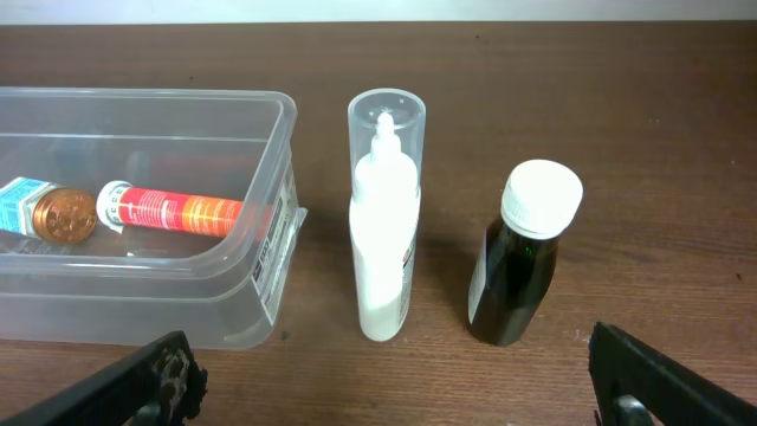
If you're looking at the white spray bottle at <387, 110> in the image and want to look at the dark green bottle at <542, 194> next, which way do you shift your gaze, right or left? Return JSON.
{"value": "right"}
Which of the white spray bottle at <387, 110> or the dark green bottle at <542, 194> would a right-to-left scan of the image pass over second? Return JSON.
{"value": "the white spray bottle"}
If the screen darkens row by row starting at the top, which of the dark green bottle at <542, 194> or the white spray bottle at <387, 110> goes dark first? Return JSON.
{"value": "the white spray bottle"}
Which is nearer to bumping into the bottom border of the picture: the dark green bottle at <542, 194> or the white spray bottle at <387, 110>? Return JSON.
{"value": "the dark green bottle"}
